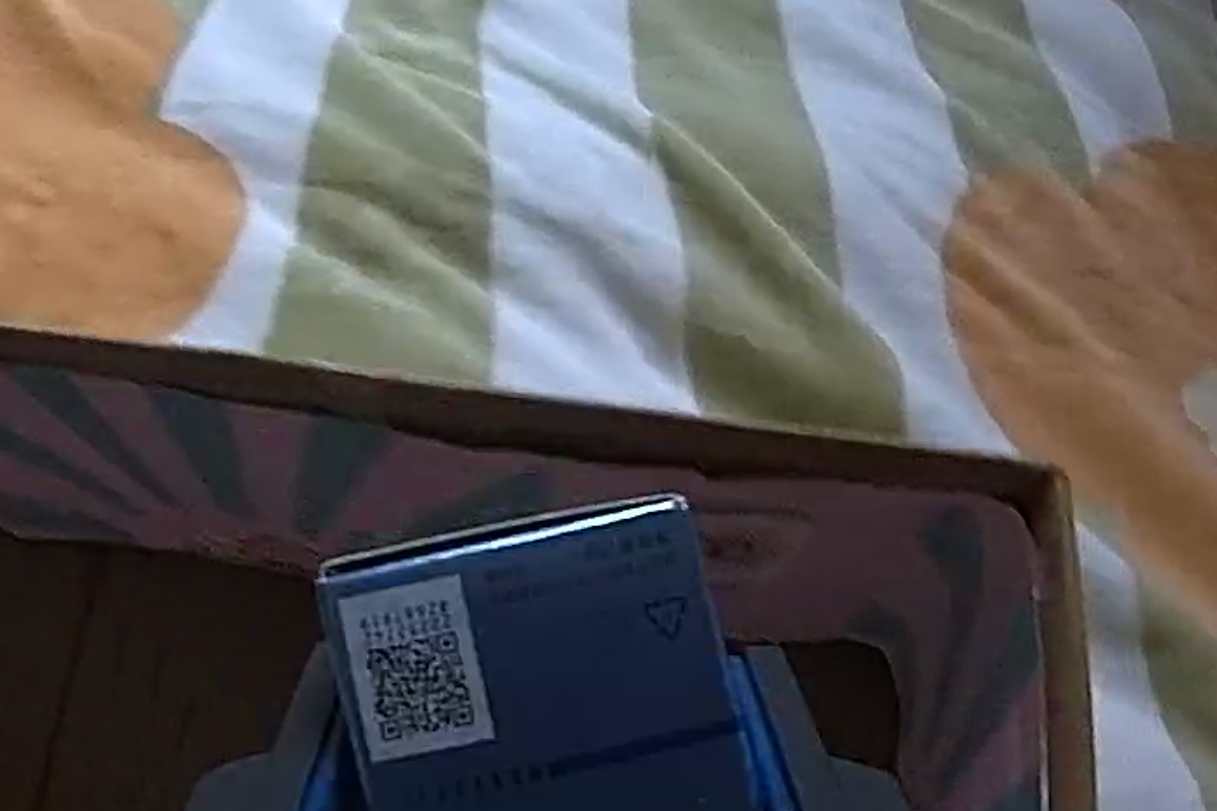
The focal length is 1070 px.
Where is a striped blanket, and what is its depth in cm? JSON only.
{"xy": [775, 76], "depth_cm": 44.4}
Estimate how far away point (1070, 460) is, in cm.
34.6
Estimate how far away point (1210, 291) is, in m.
0.405
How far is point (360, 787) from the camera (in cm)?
10.3
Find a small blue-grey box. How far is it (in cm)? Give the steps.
Position in the image: (535, 694)
Endpoints: (349, 739), (723, 659)
Apparent span = √((723 - 349)² + (739 - 659)²) = 382 px
True span ≈ 3.6 cm
Distance = focal length × true span / apparent span = 1070 × 3.6 / 382 = 10.1 cm
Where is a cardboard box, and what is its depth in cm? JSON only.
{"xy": [6, 709], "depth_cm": 25.6}
